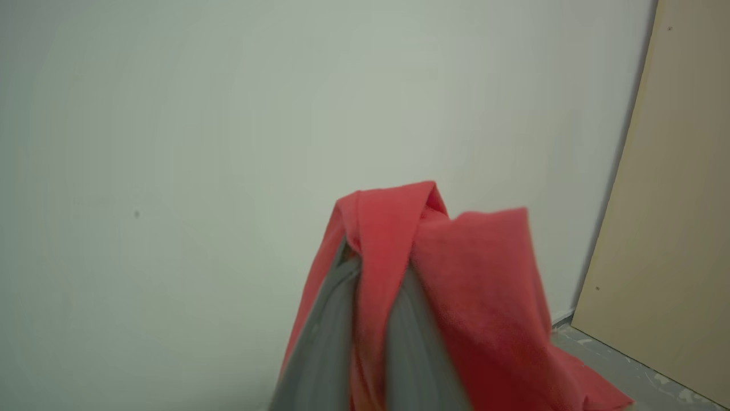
Tell me whether the spot at [629, 317] is closer to the camera than the spot at [184, 139]. Yes or no? -> No.
Tell me whether the spot at [304, 26] is closer to the camera than the spot at [435, 58]. Yes or no? -> Yes.
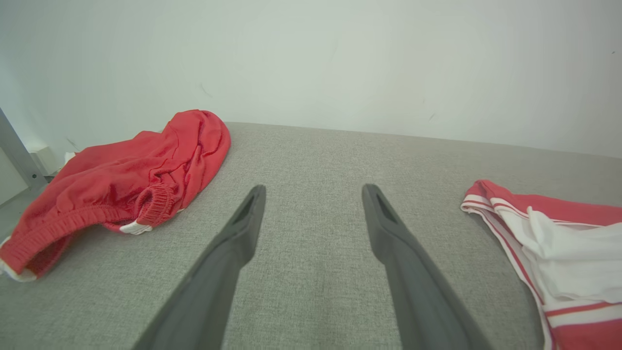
Tell me whether the spot at [415, 314] is closer to the camera than the spot at [374, 216]. Yes or no? -> Yes.
Tell me whether the spot at [435, 149] is closer to the camera than the spot at [114, 270]. Yes or no? -> No.
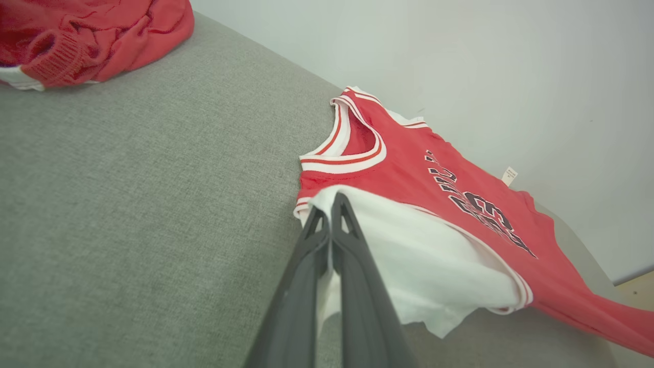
Tell me whether the spot at [225, 348] is closer to the camera than the spot at [183, 25]. Yes or no? -> Yes.
Tell me whether the spot at [93, 236] is closer to the camera than the spot at [233, 161]. Yes or no? -> Yes.
